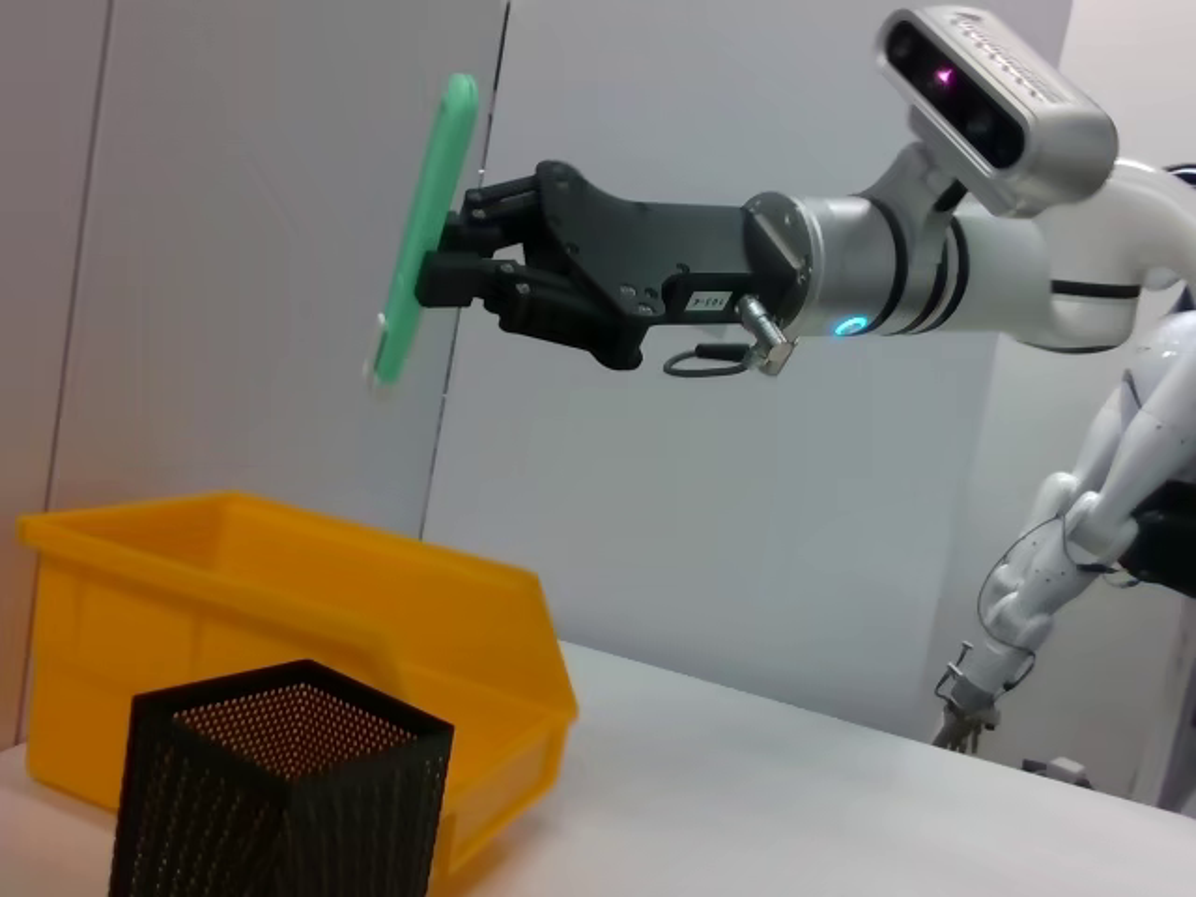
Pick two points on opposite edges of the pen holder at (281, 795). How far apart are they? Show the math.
True span ~ 9.7 cm
Edges: (122, 778), (445, 778)
Apparent span = 445 - 122 = 323 px
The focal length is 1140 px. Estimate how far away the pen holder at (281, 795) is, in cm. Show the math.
Distance from the camera = focal length * true span / apparent span = 1140 * 9.7 / 323 = 34.2 cm
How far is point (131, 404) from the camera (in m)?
0.575
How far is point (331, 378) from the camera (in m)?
0.754
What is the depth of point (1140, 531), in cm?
185.4
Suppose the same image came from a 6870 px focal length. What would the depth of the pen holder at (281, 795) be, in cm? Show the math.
Distance from the camera = focal length * true span / apparent span = 6870 * 9.7 / 323 = 206.3 cm
